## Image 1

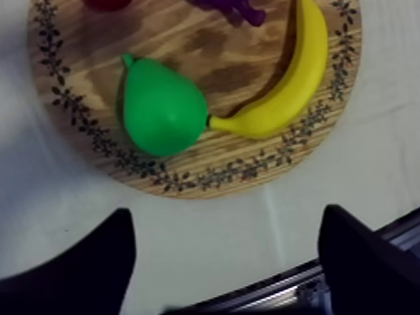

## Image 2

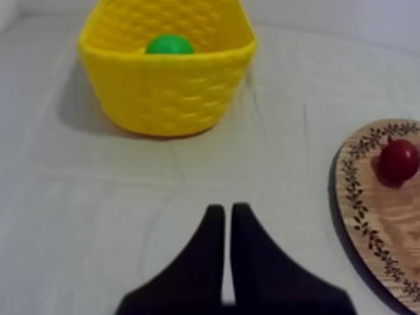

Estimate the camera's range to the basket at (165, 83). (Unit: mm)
334 mm.
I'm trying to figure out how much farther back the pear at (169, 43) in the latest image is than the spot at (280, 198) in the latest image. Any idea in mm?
62 mm.
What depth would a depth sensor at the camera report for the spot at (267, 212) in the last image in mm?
360 mm.
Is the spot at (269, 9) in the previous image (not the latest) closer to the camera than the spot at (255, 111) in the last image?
Yes.
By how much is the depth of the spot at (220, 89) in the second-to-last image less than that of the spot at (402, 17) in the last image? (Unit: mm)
276 mm.
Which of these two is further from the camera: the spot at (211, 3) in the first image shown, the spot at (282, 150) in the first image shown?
The spot at (282, 150) in the first image shown.
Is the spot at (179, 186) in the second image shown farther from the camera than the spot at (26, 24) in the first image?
Yes.
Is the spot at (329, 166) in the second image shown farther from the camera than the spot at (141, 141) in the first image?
Yes.
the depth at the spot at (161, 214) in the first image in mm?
362 mm.
